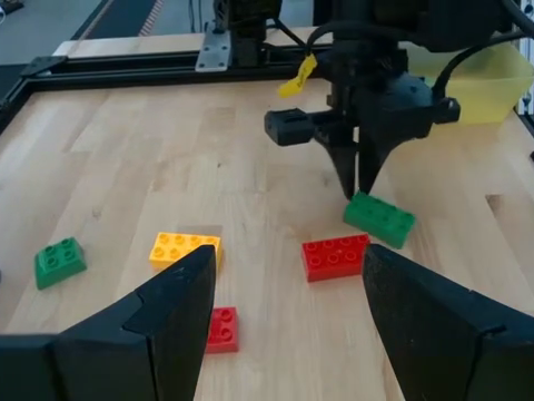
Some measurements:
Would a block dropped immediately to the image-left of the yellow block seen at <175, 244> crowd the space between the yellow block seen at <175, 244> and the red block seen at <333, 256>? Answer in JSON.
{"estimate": "no"}
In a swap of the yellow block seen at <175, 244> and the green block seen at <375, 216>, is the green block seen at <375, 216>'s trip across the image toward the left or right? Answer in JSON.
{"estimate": "left"}
